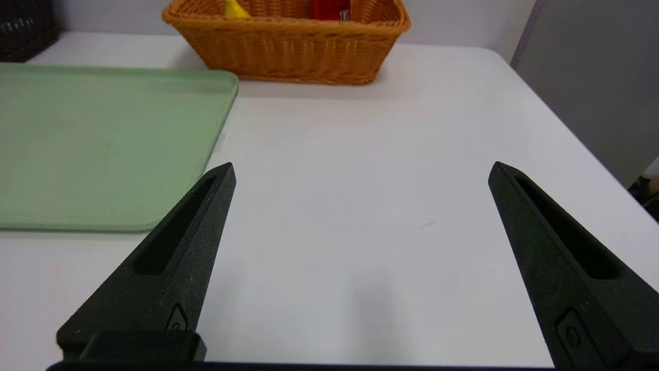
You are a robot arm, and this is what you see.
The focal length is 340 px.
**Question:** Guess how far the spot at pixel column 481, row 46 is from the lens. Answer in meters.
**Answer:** 0.579 m.

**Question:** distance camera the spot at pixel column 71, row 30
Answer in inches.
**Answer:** 22.3 in.

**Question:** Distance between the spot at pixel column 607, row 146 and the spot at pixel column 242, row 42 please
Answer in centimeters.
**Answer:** 79.7 cm.

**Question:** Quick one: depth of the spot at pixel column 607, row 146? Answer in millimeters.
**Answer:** 733 mm.

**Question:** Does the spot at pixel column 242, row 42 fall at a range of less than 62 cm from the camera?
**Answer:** Yes.

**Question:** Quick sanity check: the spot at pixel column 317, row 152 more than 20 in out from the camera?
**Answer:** No.

